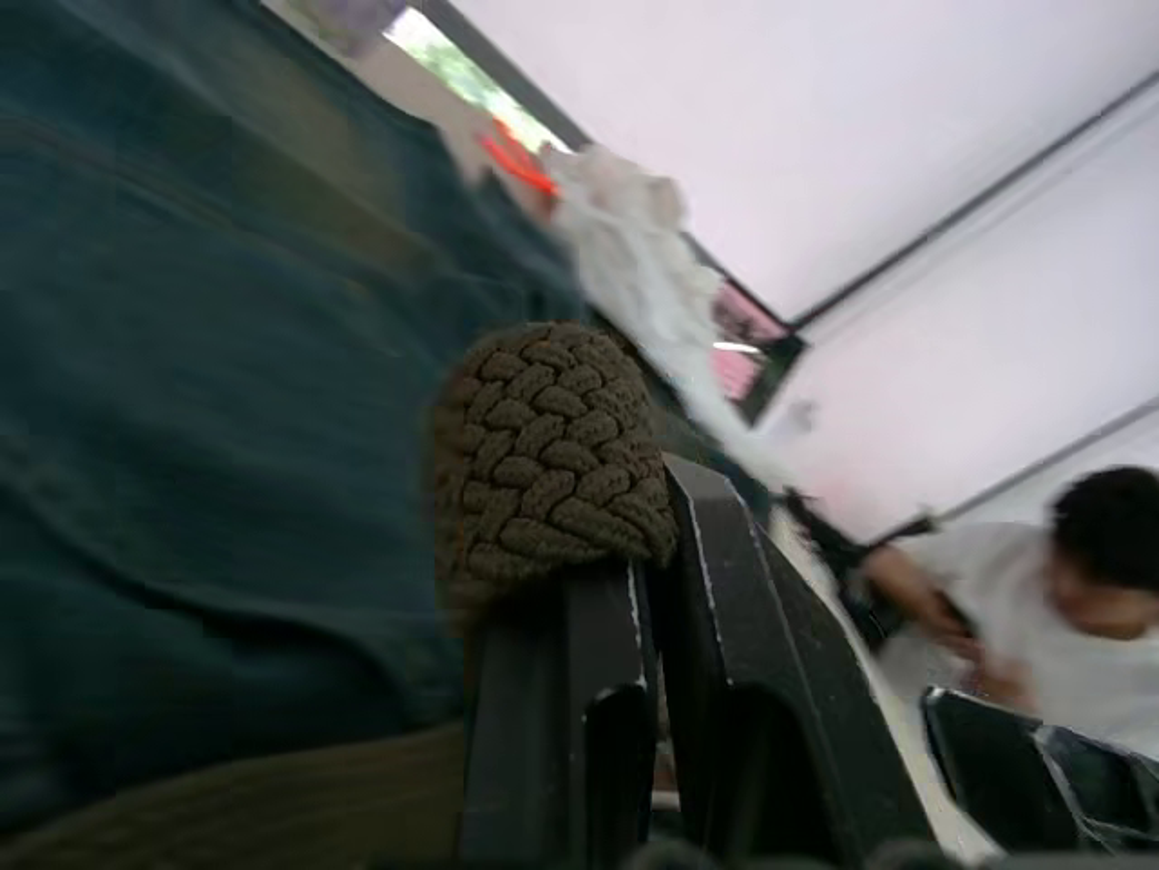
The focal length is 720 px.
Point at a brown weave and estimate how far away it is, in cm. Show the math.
Position in the image: (545, 457)
Edges: (433, 490), (650, 439)
Apparent size = √((650 - 433)² + (490 - 439)²) = 223 px
True size ≈ 2.4 cm
Distance = focal length × true size / apparent size = 720 × 2.4 / 223 = 7.7 cm
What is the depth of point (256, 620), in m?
0.168
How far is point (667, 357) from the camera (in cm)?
56.2
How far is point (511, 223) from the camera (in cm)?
48.0
